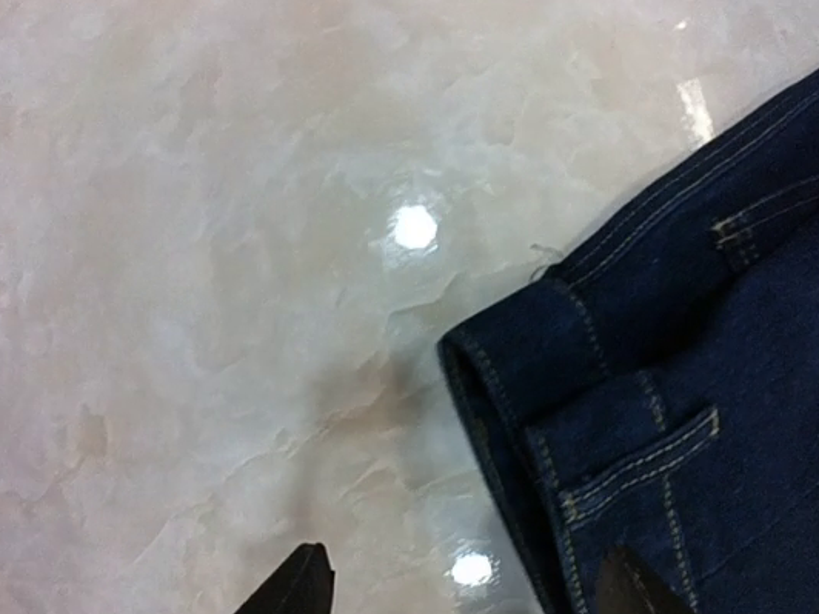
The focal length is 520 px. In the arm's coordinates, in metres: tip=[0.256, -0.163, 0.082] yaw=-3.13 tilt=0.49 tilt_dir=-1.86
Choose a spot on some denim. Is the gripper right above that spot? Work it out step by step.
Denim: at (718, 394)
Going straight down, the gripper lands at: (426, 463)
Offset right in the image ≈ 0.090 m
Offset up in the image ≈ 0.025 m
Image right, in the arm's axes = (cos(yaw), sin(yaw)) = (cos(-3.13), sin(-3.13)) = (-1.000, -0.012)
Image up, in the arm's axes = (-sin(yaw), cos(yaw)) = (0.012, -1.000)
Move = offset right · image right + offset up · image up = 0.090 · (-1.000, -0.012) + 0.025 · (0.012, -1.000) = (-0.090, -0.026) m
Target = tip + move = (0.256, -0.163) + (-0.090, -0.026) = (0.166, -0.189) m
Distance to move = √((-0.090)² + (-0.026)²) = 0.094 m
Lined up (within 0.02 m)? 0.094 ≥ 0.02, so no
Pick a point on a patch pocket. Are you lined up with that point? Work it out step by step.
Patch pocket: at (748, 234)
Going straight down, the gripper lands at: (426, 463)
Offset right in the image ≈ 0.122 m
Offset up in the image ≈ 0.083 m
Image right, in the arm's axes = (cos(yaw), sin(yaw)) = (cos(-3.13), sin(-3.13)) = (-1.000, -0.012)
Image up, in the arm's axes = (-sin(yaw), cos(yaw)) = (0.012, -1.000)
Move = offset right · image right + offset up · image up = 0.122 · (-1.000, -0.012) + 0.083 · (0.012, -1.000) = (-0.121, -0.084) m
Target = tip + move = (0.256, -0.163) + (-0.121, -0.084) = (0.135, -0.247) m
Distance to move = √((-0.121)² + (-0.084)²) = 0.147 m
Lined up (within 0.02 m)? 0.147 ≥ 0.02, so no
